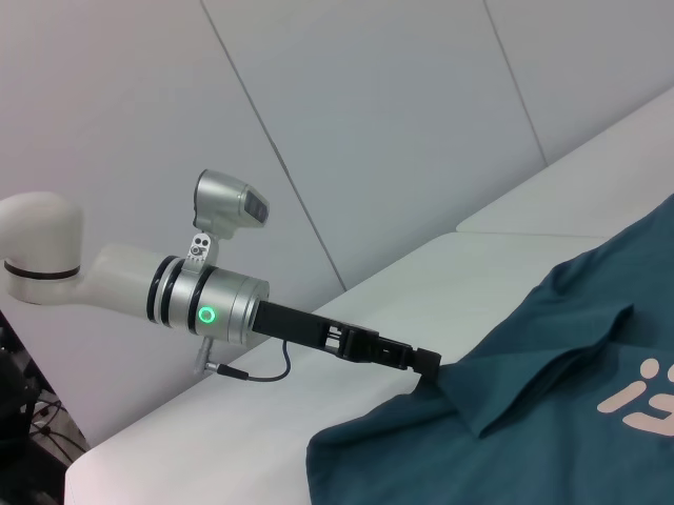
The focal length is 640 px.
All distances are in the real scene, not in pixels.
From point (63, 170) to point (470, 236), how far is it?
1.705 feet

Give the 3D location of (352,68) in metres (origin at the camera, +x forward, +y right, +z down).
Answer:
(0.899, 0.014, -0.262)

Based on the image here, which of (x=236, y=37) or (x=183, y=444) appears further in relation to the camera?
(x=236, y=37)

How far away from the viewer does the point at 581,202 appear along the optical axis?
2.533 ft

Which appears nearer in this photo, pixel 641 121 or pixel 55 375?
pixel 55 375

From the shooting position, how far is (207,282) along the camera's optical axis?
47.6 centimetres

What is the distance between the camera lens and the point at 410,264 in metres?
0.871

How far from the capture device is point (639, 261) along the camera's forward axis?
0.553m

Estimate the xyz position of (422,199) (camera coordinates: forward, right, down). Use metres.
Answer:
(0.968, 0.122, -0.085)

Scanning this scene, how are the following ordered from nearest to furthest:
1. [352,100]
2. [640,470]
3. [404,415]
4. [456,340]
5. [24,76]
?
1. [640,470]
2. [404,415]
3. [456,340]
4. [24,76]
5. [352,100]

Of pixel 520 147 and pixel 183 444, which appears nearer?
pixel 183 444

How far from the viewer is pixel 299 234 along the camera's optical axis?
91.0 cm

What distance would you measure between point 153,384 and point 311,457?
0.418 meters

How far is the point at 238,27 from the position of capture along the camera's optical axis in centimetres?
83.5

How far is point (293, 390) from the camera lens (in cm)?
66.1

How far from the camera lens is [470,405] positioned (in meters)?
0.456

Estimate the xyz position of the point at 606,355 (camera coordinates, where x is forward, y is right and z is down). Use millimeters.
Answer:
(444, 181, 69)

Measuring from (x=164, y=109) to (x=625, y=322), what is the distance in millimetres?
597

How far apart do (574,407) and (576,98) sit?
0.746m

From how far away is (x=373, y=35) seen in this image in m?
0.901

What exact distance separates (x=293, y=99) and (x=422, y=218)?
265mm

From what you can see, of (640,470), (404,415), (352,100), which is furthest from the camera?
(352,100)

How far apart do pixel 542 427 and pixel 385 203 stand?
57.7 cm
